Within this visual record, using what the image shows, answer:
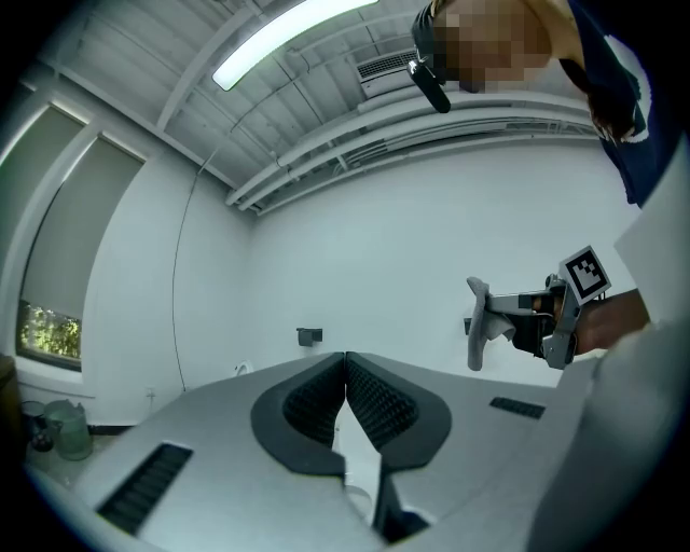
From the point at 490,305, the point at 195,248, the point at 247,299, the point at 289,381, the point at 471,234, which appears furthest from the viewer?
the point at 247,299

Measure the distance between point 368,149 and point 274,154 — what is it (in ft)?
3.200

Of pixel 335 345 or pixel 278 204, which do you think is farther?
pixel 278 204

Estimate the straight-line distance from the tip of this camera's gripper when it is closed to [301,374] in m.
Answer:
0.044

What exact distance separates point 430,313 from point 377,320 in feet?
1.223

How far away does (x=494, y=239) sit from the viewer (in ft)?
3.026

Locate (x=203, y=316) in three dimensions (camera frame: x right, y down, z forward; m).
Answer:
(-1.552, 0.474, 1.431)

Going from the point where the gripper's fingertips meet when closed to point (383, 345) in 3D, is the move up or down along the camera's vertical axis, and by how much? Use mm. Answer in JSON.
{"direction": "down", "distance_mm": 457}

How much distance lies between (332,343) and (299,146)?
6.005 feet

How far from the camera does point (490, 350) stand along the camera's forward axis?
2.553 ft

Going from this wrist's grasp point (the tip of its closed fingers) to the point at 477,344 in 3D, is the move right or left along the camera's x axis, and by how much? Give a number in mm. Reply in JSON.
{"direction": "right", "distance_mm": 207}

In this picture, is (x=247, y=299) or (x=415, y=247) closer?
(x=415, y=247)

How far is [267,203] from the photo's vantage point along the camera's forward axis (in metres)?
2.306

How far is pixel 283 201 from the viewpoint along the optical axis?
199.1 cm

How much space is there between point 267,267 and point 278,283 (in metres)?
0.315

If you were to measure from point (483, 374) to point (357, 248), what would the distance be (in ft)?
4.323

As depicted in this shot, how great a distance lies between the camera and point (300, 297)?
1.513 m

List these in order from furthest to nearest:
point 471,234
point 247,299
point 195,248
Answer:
1. point 247,299
2. point 195,248
3. point 471,234

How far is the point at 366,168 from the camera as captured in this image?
153.6 centimetres

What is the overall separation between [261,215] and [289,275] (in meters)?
1.360

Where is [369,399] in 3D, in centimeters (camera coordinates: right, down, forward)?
(1.4, 7.3, 8.0)

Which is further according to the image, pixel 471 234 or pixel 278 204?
pixel 278 204

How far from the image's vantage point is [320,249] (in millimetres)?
1570

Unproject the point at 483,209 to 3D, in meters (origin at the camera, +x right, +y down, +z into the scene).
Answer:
(1.078, -0.496, 1.001)

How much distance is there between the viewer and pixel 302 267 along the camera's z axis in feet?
5.270

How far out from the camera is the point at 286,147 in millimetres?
1644

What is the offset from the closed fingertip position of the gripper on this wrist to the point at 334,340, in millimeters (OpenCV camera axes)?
(-90, 481, 1137)
